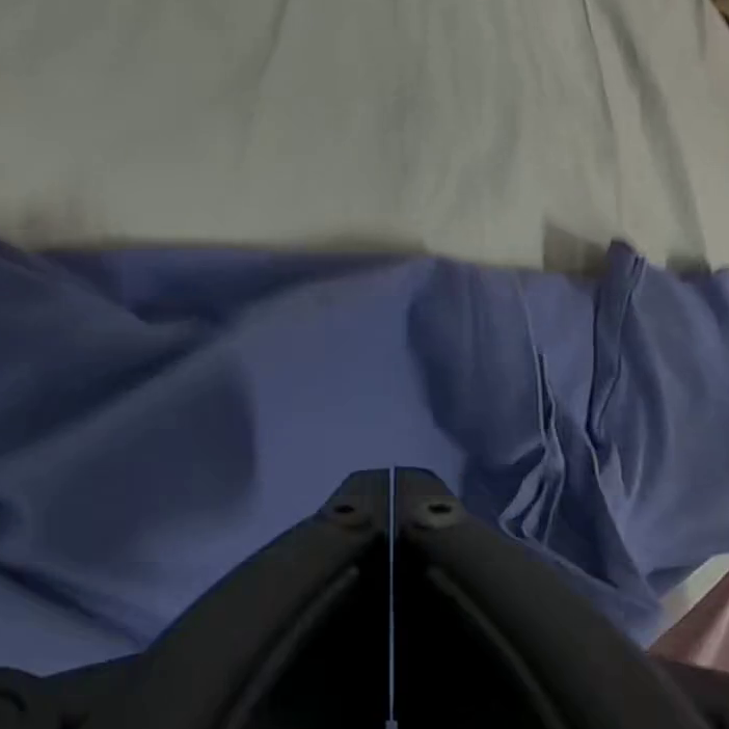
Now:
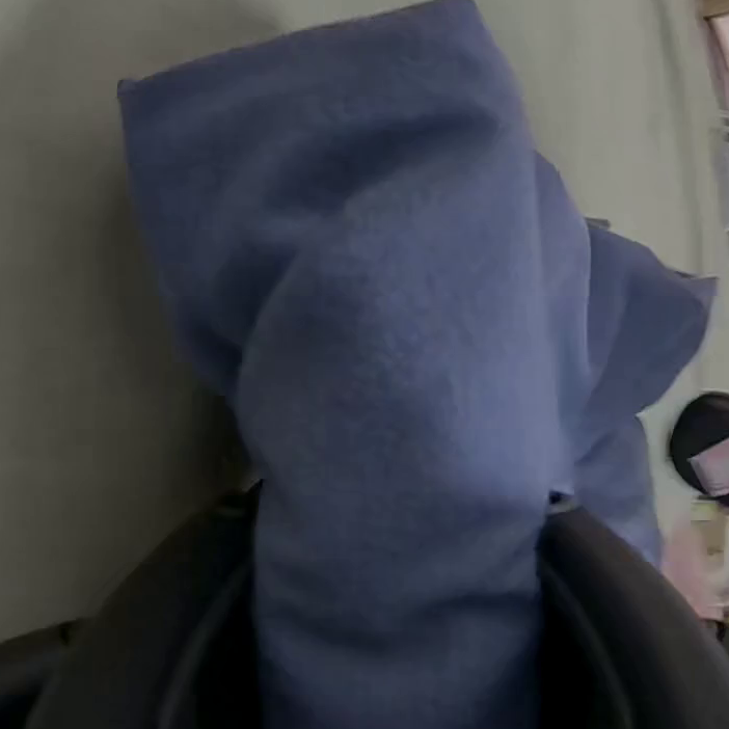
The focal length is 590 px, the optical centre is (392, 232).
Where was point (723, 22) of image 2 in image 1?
out of view
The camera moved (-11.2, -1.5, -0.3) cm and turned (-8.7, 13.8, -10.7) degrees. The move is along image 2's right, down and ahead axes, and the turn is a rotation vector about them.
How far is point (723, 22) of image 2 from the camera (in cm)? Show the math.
Same point in image 1: out of view, so can't triangulate
Depth by eye ≈ 79.8 cm
